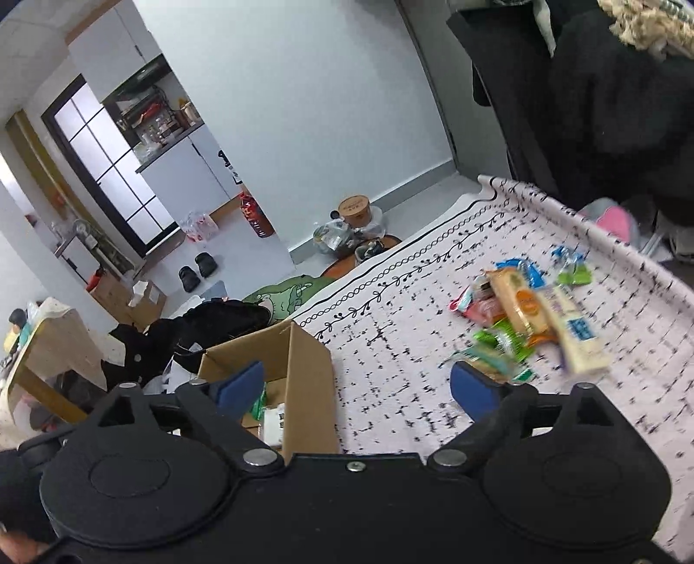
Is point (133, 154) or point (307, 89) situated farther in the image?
point (133, 154)

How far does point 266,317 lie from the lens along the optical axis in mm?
1217

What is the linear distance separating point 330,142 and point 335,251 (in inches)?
18.41

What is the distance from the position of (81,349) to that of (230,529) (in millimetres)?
1242

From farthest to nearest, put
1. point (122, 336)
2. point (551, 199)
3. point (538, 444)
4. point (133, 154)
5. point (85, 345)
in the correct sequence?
point (133, 154) > point (122, 336) > point (85, 345) > point (551, 199) > point (538, 444)

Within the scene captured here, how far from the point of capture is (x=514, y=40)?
323 mm

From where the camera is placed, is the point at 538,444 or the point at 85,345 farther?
the point at 85,345

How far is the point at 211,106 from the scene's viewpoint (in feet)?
3.36

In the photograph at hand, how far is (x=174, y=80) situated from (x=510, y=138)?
284.9 cm

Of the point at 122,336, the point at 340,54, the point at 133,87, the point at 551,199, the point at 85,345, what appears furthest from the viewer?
the point at 133,87

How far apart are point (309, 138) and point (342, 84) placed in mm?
267

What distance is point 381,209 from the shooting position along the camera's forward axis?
4.910 ft

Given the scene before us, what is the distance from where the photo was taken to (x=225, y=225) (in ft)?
7.44

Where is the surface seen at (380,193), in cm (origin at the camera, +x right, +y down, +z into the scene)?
(11.1, -42.8, 147.7)

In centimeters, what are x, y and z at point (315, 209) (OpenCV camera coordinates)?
(-18.4, -33.9, 142.5)

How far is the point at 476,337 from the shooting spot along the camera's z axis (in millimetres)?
339

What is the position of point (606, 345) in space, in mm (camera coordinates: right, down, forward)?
(262, 64, 261)

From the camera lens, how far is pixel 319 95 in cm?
114.0

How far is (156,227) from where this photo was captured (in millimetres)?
2738

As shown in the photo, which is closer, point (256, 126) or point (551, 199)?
point (551, 199)

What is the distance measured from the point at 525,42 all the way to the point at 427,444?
0.55 m

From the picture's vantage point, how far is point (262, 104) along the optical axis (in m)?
1.09

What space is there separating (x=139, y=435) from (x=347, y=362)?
37.2cm
